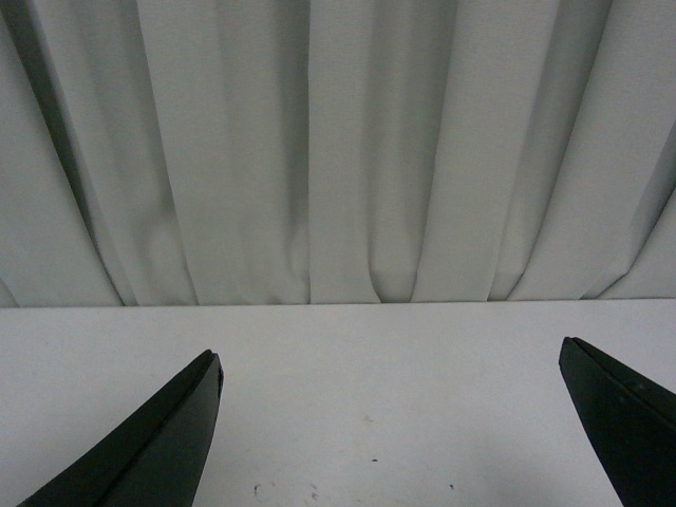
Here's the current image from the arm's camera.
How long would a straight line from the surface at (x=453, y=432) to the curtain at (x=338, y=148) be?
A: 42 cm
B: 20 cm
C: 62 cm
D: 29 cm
D
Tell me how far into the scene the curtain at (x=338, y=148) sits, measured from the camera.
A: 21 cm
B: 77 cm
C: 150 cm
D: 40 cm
D
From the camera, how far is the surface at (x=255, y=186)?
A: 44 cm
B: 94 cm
A
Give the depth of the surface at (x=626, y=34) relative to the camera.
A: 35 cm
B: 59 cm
A
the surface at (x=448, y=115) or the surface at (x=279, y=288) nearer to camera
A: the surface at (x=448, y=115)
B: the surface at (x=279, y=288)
A
